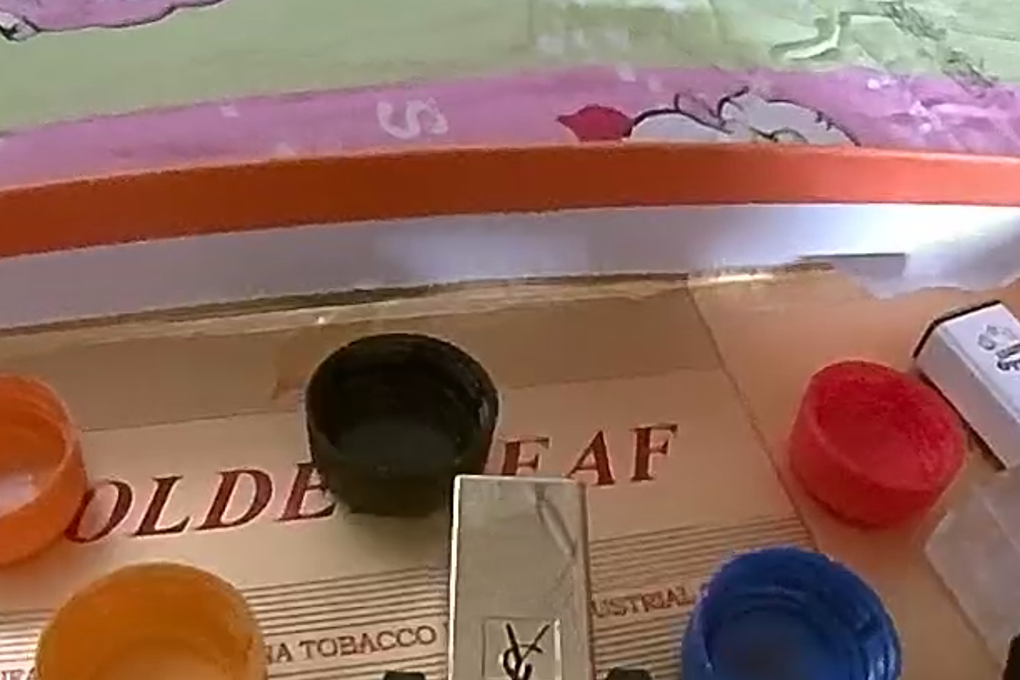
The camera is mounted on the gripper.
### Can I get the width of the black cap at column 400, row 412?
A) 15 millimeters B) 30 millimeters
B)

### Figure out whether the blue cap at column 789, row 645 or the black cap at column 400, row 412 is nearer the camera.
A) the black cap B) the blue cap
B)

